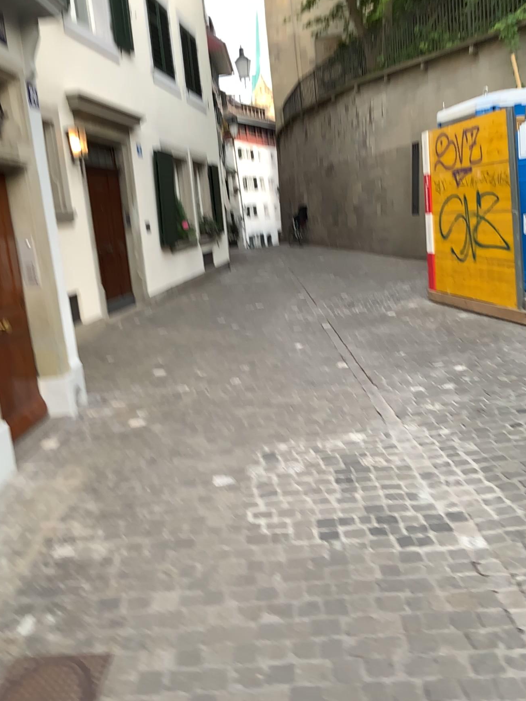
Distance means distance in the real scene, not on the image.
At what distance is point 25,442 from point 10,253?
1314 mm

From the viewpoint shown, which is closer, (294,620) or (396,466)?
(294,620)

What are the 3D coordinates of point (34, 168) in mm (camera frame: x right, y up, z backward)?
(-1622, 1292, -4544)

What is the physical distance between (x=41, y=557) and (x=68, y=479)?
0.83 metres

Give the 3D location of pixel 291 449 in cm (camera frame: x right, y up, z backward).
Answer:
(17, -60, -393)

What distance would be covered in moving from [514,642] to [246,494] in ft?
4.99

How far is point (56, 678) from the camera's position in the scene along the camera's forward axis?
2.17 metres

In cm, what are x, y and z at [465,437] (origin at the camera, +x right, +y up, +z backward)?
(121, -52, -388)

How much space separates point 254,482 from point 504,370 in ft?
8.20

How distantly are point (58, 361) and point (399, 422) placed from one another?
258 centimetres

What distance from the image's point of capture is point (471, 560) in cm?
264

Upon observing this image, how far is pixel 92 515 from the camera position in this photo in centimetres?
324

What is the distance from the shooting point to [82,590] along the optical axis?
262 centimetres

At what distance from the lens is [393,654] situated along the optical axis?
7.10 feet

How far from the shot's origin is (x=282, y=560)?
8.97 feet

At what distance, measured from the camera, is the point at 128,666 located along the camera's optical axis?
219 centimetres

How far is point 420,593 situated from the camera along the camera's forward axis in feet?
8.07

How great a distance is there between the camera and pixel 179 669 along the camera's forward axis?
2.16 meters

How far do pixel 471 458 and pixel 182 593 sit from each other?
1.83 meters
